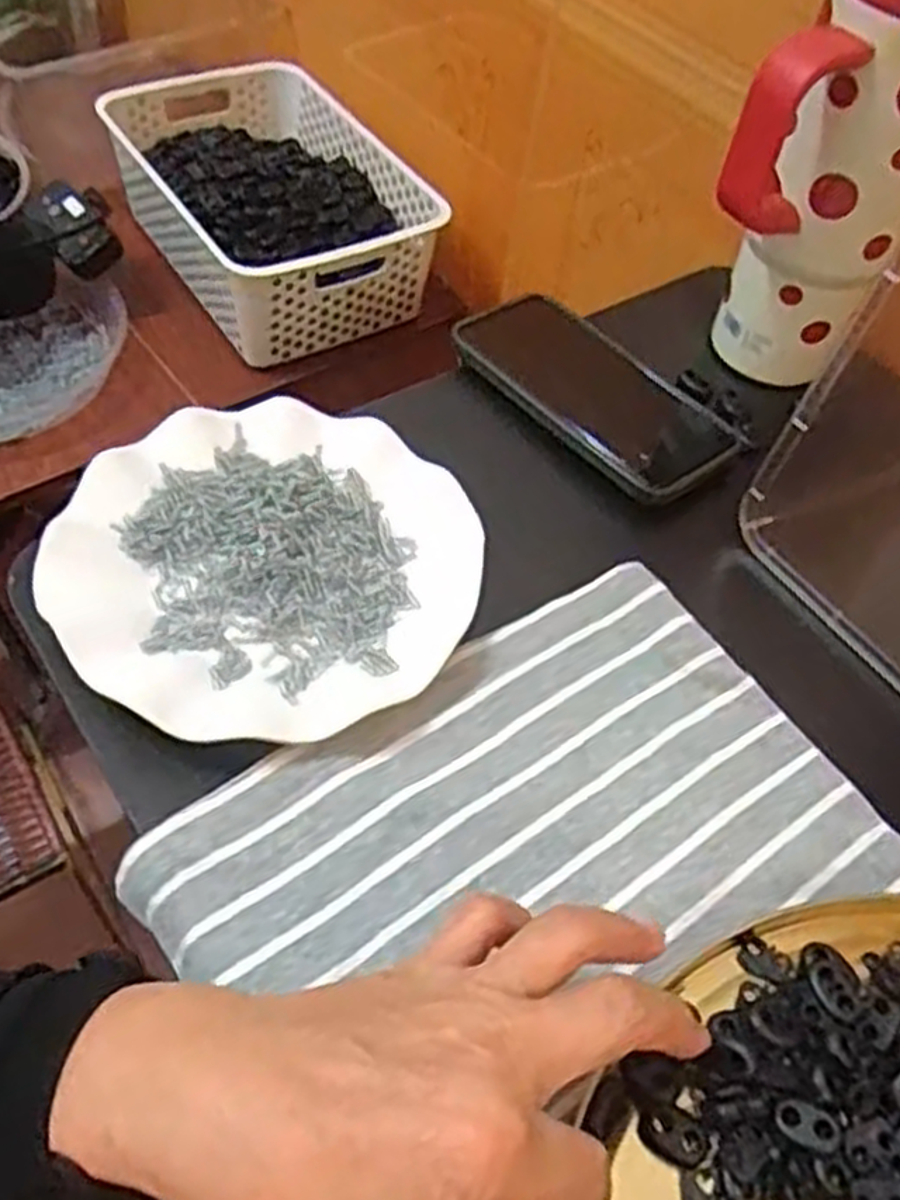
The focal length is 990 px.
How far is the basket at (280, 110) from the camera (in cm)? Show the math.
Edges: (181, 75), (380, 333)
True span ≈ 29.8 cm
Apparent span = √((380 − 181)² + (333 − 75)²) = 326 px
Depth = focal length × true span ÷ apparent span = 990 × 29.8 ÷ 326 = 90.5 cm
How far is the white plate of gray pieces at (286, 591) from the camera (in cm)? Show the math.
Edges: (32, 565), (485, 563)
True span ≈ 20.1 cm
Apparent span = √((485 − 32)² + (565 − 563)²) = 453 px
Depth = focal length × true span ÷ apparent span = 990 × 20.1 ÷ 453 = 43.9 cm
